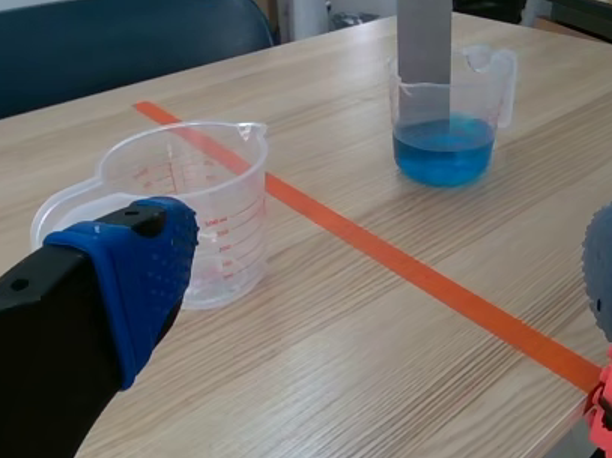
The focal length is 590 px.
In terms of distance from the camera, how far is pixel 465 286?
355 mm

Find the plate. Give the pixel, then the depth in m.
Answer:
(423,11), 0.404 m

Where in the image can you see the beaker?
(457,116)

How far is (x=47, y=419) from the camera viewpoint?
83 millimetres

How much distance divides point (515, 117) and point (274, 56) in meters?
0.337

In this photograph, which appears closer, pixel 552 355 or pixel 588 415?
pixel 588 415

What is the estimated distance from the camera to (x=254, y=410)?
28.5 cm

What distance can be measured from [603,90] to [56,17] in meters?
0.644

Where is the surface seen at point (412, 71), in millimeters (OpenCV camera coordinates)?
(78, -115, 429)

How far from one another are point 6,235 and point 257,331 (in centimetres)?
22.1

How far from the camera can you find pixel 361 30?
2.821 feet

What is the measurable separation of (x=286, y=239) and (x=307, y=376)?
12.8 cm

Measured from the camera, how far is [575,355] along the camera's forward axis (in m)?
0.302

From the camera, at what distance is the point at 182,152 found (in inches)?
14.39

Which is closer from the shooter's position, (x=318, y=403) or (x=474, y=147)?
(x=318, y=403)

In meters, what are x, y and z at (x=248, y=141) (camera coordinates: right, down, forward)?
(-0.033, -0.051, 0.350)

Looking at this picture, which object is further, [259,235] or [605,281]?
[259,235]

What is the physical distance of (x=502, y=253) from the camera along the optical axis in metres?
0.382

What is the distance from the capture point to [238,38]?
2.667ft
